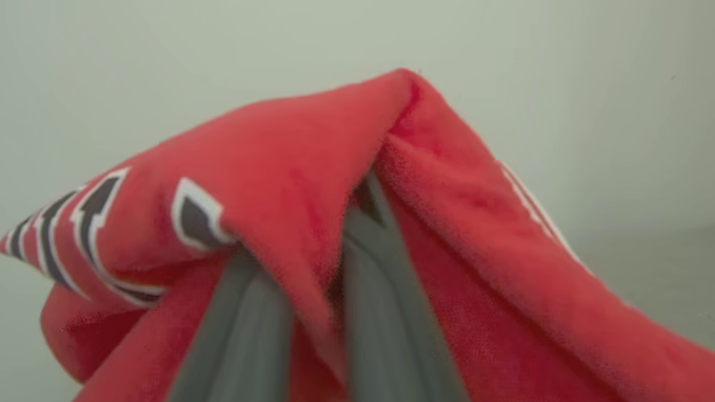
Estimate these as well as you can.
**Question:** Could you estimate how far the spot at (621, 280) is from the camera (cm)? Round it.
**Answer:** It's about 73 centimetres away.

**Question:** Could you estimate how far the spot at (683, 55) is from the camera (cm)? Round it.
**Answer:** It's about 110 centimetres away.

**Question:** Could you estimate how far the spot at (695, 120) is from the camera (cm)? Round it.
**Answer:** It's about 116 centimetres away.

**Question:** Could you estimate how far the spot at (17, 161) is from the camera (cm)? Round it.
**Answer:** It's about 75 centimetres away.

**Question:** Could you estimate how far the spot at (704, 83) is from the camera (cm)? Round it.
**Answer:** It's about 113 centimetres away.

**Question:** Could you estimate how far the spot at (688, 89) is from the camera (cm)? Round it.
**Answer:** It's about 113 centimetres away.

